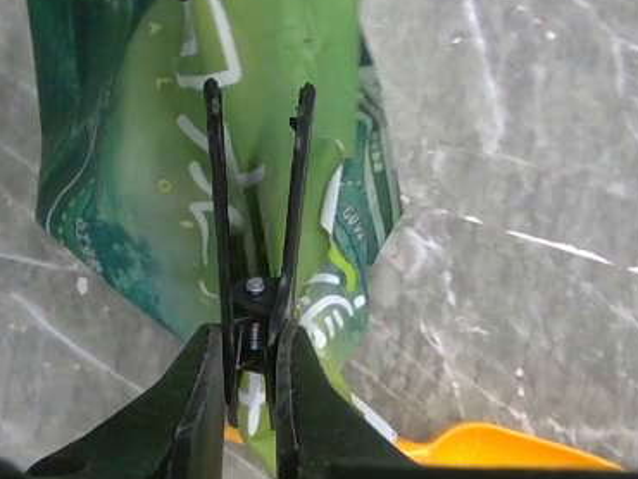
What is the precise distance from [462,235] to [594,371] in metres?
0.106

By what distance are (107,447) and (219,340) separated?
5.5cm

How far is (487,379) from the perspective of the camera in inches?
14.10

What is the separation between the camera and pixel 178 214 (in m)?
0.187

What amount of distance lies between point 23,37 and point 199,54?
0.192m

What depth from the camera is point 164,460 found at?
7.6cm

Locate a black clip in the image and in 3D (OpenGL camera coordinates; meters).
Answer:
(221, 199), at (-0.022, 0.009, -0.148)

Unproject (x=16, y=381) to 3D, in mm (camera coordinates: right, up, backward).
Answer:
(-144, -68, -311)

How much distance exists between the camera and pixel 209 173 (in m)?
0.176

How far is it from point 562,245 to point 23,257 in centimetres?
27.1

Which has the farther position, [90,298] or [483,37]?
[483,37]

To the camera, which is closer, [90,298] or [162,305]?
[162,305]

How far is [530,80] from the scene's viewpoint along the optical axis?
35.3cm

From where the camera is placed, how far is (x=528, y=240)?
358 millimetres

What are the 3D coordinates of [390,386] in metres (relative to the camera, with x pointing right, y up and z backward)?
(0.036, -0.075, -0.348)

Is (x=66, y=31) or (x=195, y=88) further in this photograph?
(x=66, y=31)

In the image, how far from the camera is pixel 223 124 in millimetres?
149

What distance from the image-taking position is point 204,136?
0.565 ft
